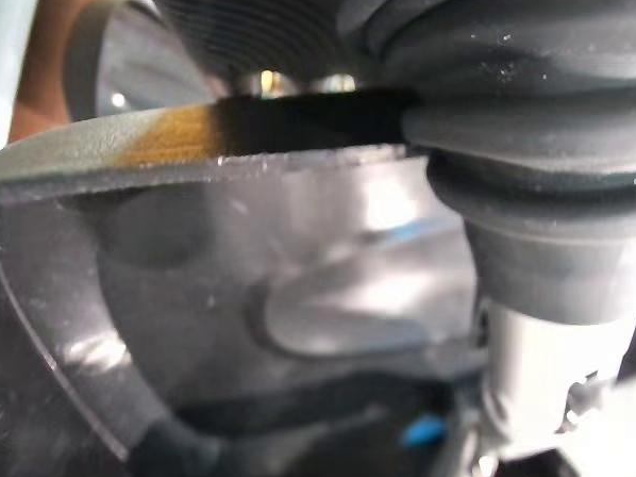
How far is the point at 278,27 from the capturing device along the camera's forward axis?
0.253 feet

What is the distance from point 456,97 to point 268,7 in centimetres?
4.8

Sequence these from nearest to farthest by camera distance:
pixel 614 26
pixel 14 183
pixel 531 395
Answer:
pixel 614 26
pixel 14 183
pixel 531 395

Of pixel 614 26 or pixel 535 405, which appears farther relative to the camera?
pixel 535 405

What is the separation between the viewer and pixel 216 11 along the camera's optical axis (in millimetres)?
77

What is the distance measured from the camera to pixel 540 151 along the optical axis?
0.04 metres

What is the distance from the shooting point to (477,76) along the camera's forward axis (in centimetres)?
5.0

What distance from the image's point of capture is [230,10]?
0.08m

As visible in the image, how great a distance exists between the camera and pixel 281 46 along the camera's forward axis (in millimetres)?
82

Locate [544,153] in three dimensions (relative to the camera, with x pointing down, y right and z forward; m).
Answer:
(-0.012, 0.032, 0.045)

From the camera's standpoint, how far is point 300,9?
2.81 inches

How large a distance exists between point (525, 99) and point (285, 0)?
0.06 m

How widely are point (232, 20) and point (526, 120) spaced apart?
0.07 meters

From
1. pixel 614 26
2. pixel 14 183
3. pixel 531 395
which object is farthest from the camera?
pixel 531 395

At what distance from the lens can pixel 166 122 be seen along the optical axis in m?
0.07

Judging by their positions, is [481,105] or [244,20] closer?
[481,105]

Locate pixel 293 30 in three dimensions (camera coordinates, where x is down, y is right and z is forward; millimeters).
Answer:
(-48, -6, 77)

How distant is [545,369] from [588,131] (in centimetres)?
5.9

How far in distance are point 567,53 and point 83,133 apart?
0.09 metres

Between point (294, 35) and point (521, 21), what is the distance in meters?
0.05

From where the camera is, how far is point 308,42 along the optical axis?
0.256ft

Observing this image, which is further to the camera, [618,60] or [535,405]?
[535,405]

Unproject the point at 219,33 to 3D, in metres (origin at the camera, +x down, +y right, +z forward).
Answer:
(-0.050, -0.024, 0.082)
